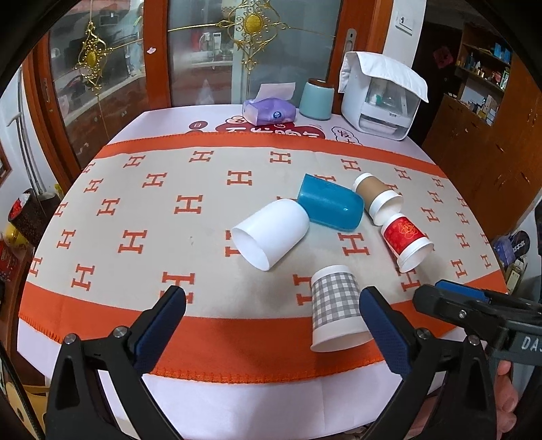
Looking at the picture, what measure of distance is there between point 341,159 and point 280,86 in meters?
0.263

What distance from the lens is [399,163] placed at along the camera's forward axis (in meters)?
0.512

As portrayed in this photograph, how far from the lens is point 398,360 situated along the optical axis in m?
0.061

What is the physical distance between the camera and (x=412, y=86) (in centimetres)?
43.6

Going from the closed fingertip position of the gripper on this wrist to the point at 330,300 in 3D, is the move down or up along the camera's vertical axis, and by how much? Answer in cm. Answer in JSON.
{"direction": "down", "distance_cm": 3.5}

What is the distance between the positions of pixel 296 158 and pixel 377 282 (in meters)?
0.308

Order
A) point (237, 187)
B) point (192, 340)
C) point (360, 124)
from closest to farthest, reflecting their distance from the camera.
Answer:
1. point (192, 340)
2. point (237, 187)
3. point (360, 124)

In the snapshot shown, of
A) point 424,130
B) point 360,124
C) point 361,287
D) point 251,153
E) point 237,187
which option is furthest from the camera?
point 424,130

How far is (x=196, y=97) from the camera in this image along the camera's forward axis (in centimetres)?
64.4

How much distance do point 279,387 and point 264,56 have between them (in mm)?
866

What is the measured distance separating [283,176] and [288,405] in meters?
0.370

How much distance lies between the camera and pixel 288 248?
0.261 m

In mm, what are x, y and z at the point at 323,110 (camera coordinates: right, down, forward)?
(177, -395, 594)

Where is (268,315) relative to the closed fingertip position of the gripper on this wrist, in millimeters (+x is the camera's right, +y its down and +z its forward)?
(-2, 66, 100)

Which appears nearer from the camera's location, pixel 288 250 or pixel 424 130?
pixel 288 250

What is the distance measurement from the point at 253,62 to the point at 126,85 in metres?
1.396

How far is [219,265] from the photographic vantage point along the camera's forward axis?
265 millimetres

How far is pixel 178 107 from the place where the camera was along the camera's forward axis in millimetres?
627

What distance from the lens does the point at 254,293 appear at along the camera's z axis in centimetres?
24.6

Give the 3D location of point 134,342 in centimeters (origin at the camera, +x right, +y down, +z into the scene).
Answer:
(-5.3, 4.4, 6.0)

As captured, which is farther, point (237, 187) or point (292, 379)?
point (237, 187)

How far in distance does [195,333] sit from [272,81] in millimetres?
800

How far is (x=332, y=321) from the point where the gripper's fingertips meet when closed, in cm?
8.9

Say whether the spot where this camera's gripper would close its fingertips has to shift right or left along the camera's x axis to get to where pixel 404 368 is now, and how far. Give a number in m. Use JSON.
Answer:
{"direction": "right", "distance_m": 0.053}

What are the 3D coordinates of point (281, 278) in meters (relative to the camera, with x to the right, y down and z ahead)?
(0.014, 0.063, 0.262)

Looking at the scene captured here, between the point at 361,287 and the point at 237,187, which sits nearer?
the point at 361,287

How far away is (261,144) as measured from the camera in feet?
1.522
